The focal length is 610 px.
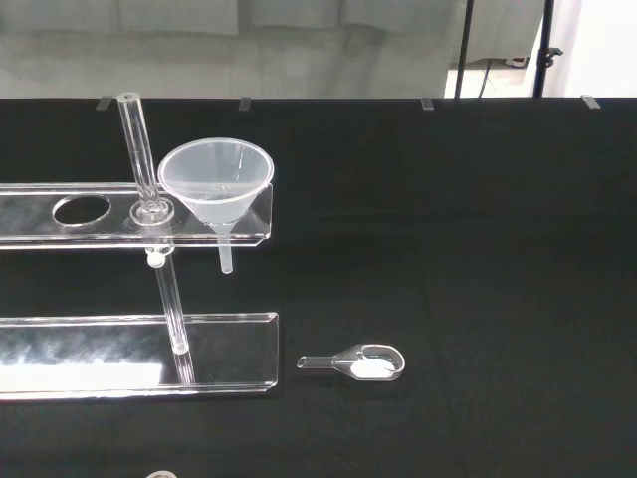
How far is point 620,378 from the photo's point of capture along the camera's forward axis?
0.613 m

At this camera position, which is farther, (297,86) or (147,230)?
(297,86)

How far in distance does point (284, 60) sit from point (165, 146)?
56.2cm

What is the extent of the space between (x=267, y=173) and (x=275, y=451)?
24.9 centimetres

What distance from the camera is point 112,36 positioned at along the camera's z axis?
1344 millimetres

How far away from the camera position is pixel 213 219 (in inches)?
19.04

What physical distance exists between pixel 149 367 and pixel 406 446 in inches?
10.29

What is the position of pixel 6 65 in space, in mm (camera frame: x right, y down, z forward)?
(-706, -393, 1377)

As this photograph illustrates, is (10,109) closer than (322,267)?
No

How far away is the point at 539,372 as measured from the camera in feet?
2.021

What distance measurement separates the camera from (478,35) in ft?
8.204

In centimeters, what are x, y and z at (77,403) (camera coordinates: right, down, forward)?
(-23.0, 15.5, 57.8)

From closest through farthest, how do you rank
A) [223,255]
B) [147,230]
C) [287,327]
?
[147,230] → [223,255] → [287,327]

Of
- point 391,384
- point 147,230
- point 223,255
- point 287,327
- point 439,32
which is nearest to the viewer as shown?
point 147,230

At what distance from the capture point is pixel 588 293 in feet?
2.309

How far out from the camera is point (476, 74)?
2.604 metres

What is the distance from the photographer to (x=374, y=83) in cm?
144.4

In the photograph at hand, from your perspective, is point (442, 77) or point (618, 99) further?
point (442, 77)

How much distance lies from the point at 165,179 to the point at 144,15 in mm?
980

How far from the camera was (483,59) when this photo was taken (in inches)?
102.72

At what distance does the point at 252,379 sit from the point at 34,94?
112.3 cm

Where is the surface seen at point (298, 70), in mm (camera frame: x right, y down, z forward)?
(-54, -394, 1413)

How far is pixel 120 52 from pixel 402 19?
24.80 inches
